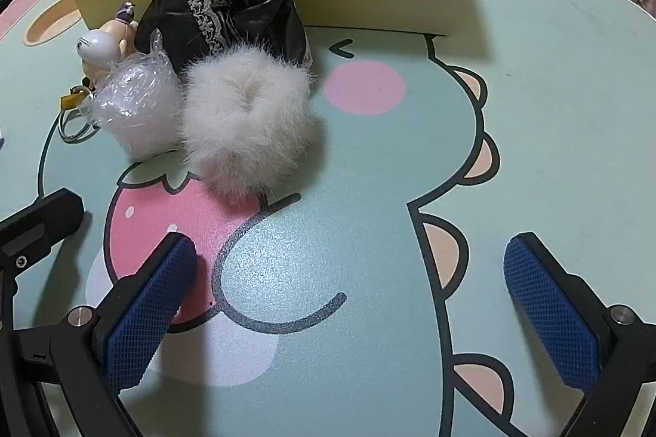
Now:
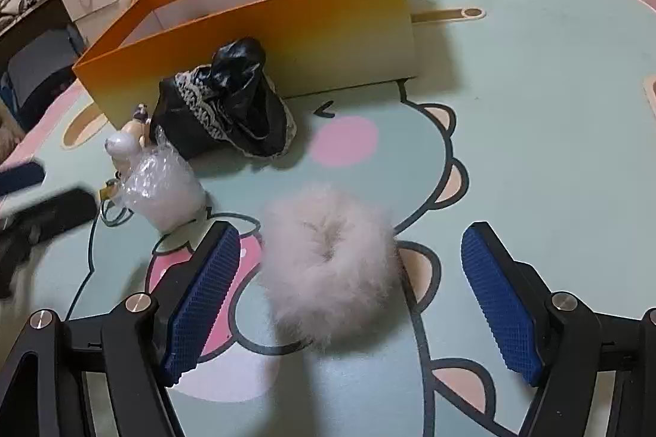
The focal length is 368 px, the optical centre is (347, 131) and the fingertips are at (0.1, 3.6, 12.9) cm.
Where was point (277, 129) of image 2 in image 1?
[294, 58]
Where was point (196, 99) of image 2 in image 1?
[203, 5]
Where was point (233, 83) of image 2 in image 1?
out of view
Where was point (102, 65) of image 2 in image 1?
out of view
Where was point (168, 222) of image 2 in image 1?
[144, 149]
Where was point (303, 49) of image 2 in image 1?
out of view
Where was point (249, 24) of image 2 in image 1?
out of view
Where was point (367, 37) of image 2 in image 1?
out of view
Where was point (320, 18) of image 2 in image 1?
out of view
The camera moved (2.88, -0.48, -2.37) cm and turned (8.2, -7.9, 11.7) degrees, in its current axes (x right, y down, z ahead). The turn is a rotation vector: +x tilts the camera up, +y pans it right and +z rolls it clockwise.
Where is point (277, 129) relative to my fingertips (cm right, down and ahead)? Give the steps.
Same point in image 1: (294, 58)
Lens distortion: small
With the camera's turn undone = (294, 58) rotated by (-8.2, 7.9, -11.7) degrees = (337, 119)
Shift in x = 337 - 277 = 60 px
Pixels from centre = 337 - 347 = -10 px
Depth = (focal length × move right - pixels from centre × move ahead) / shift = (368 × 2.88 - (-10) × (-2.37)) / 60 = (1059.84 - 23.7) / 60 = 1036.14 / 60 = 17.3 cm
Right of the camera = (x - centre x) × depth / focal length = (277 - 347) × 17.3 / 368 = -3.3 cm
Down from the camera = (y - centre y) × depth / focal length = (129 - 131) × 17.3 / 368 = -0.1 cm
From the fingertips = (right, down, depth) - fingertips = (-3.3, -0.1, 17.3) - (0.1, 3.6, 12.9) = (-3.4, -3.7, 4.4) cm
Would the fingertips close on that exact spot? no
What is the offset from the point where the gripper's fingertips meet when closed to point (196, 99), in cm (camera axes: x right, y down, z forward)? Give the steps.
Same point in image 1: (203, 5)
Lens distortion: large, but it has little effect on this depth
With the camera's turn undone = (203, 5) rotated by (-8.2, 7.9, -11.7) degrees = (247, 89)
Shift in x = 247 - 196 = 51 px
Pixels from centre = 247 - 347 = -100 px
Depth = (focal length × move right - pixels from centre × move ahead) / shift = (368 × 2.88 - (-100) × (-2.37)) / 51 = (1059.84 - 237) / 51 = 822.84 / 51 = 16.1 cm
Right of the camera ≈ -7.0 cm
Down from the camera ≈ -1.4 cm
From the fingertips = (right, down, depth) - fingertips = (-7.0, -1.4, 16.1) - (0.1, 3.6, 12.9) = (-7.1, -5.0, 3.2) cm
Would the fingertips close on that exact spot? no
